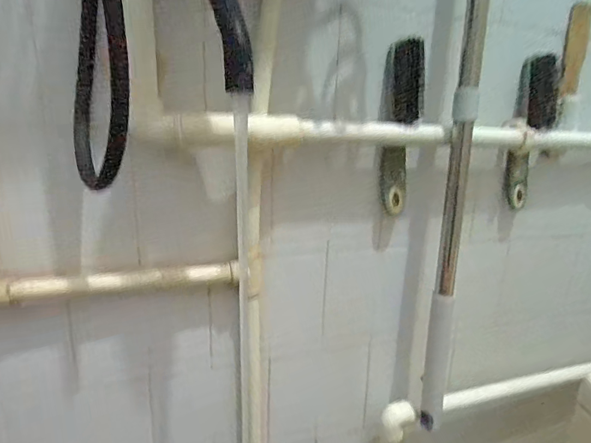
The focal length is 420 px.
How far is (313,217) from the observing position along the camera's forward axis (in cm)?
54.3

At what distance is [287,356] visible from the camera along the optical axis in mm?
595

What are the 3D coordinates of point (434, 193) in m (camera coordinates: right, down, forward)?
(0.188, -0.038, 0.557)

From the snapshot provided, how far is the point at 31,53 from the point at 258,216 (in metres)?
0.265

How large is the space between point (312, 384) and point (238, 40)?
47.4 centimetres

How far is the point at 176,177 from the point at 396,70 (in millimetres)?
282

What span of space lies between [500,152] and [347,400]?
0.431 meters

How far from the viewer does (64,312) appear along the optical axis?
0.492m

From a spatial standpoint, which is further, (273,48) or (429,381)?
(429,381)

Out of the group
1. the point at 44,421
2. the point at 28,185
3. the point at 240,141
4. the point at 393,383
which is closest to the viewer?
the point at 240,141

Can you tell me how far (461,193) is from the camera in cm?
50.6

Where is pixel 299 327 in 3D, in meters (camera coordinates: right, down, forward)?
(0.007, 0.148, 0.589)

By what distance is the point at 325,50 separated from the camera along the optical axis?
0.489m

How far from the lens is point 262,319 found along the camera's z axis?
1.844 feet

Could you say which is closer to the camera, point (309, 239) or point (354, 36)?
point (354, 36)

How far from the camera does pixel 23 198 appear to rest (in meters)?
0.449

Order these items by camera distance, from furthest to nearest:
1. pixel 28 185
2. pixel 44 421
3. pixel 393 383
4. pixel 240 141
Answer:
pixel 393 383 → pixel 44 421 → pixel 28 185 → pixel 240 141

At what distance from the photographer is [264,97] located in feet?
1.522

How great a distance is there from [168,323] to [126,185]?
0.569 feet

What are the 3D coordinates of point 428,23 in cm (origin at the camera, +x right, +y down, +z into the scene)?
(16.4, -24.4, 51.2)

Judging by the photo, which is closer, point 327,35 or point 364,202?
point 327,35

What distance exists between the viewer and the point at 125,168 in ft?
1.532

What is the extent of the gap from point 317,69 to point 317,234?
0.202 metres
